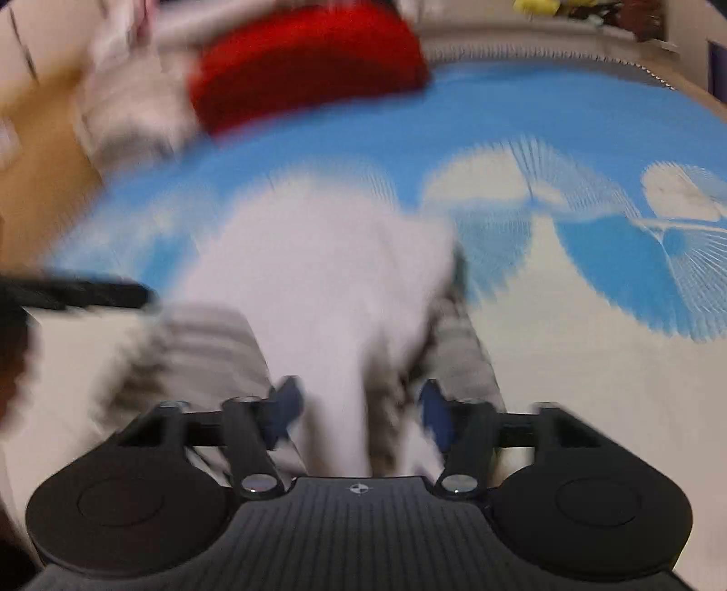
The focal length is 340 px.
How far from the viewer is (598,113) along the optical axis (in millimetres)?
501

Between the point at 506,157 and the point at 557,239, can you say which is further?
the point at 506,157

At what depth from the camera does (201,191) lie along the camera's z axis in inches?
26.35

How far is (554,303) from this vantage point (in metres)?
0.290

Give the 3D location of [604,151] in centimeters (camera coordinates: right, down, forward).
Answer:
(40.5, -26.1, 41.8)

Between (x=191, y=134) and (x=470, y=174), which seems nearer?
(x=470, y=174)

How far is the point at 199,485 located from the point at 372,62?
791 millimetres

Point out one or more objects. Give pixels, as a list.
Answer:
- sock [327, 282]

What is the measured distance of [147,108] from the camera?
2.439ft

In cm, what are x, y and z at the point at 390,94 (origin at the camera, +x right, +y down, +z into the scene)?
(6.6, -48.9, 67.2)

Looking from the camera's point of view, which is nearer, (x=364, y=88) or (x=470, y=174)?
(x=470, y=174)

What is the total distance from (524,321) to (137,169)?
1.181m

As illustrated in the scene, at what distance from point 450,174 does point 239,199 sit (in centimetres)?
37.6

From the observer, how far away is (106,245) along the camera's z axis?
677 millimetres

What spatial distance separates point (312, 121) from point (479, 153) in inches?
18.55

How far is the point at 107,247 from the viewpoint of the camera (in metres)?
0.666

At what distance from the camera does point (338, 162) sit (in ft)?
1.872

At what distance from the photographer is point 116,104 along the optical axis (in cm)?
73.6
